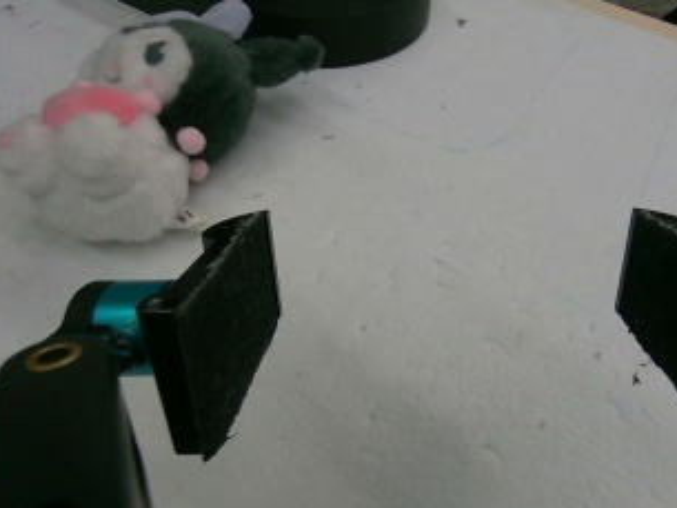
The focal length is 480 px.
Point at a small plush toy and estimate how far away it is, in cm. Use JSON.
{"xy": [125, 138], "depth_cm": 15.7}
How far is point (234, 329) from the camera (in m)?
0.087
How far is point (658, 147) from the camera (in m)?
0.257
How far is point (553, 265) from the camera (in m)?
0.201
